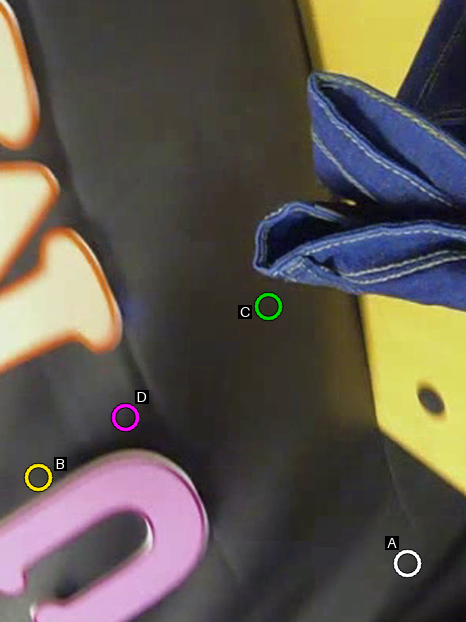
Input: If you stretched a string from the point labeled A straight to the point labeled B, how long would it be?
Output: Roughly 0.739 meters in a straight line.
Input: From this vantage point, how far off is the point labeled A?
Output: Close to 0.801 meters.
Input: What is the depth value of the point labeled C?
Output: 0.574 meters, roughly.
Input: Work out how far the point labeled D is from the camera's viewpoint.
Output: The camera is 0.527 meters from the point labeled D.
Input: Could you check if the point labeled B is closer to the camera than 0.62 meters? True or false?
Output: True.
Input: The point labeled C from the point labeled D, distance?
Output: That's roughly 0.223 meters.
